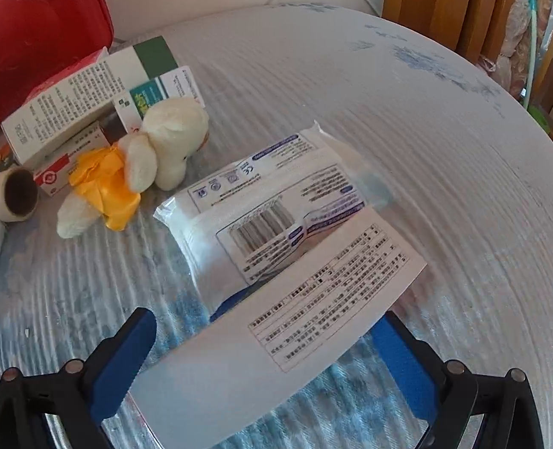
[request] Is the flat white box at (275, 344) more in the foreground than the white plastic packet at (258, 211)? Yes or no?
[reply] yes
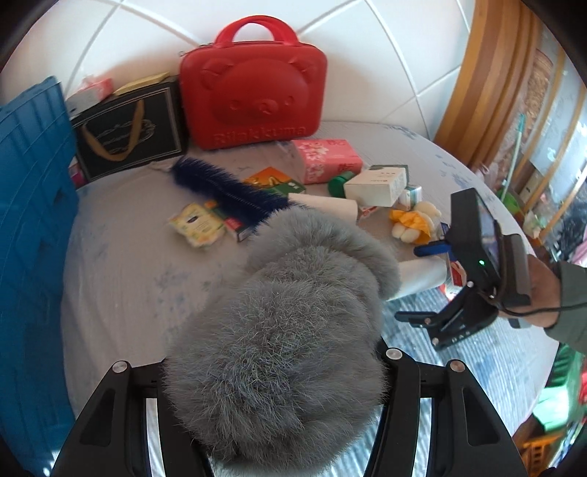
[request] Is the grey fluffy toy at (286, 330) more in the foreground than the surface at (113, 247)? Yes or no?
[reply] yes
